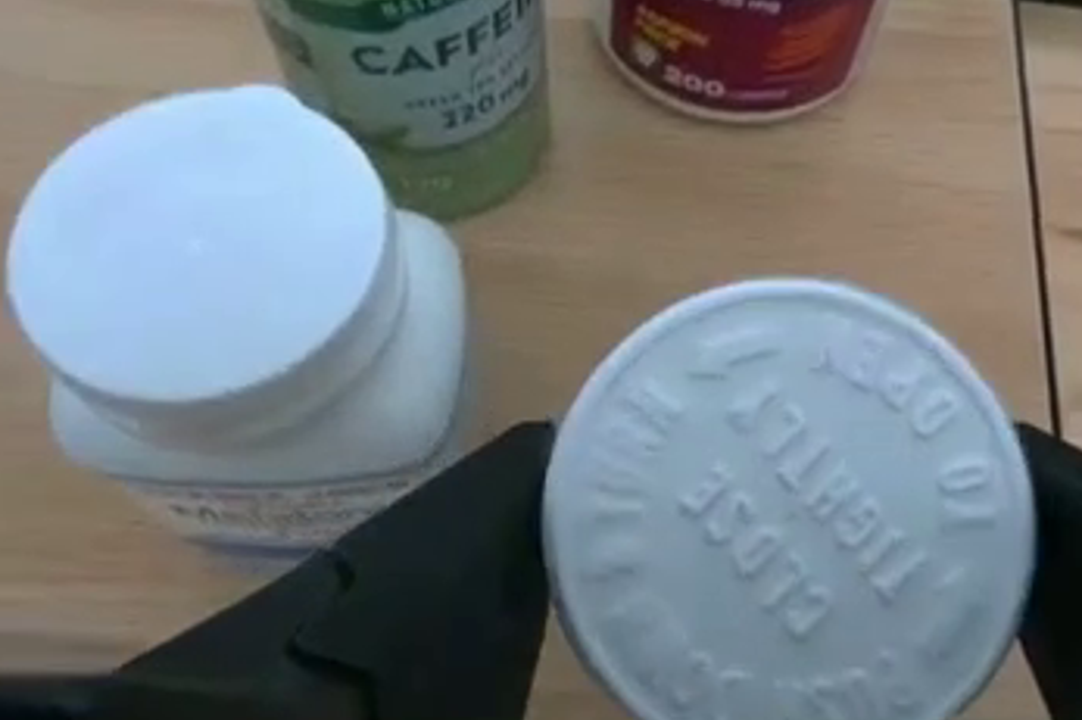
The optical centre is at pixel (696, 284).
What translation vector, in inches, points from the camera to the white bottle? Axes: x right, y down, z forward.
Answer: (0.3, 0.9, 3.5)
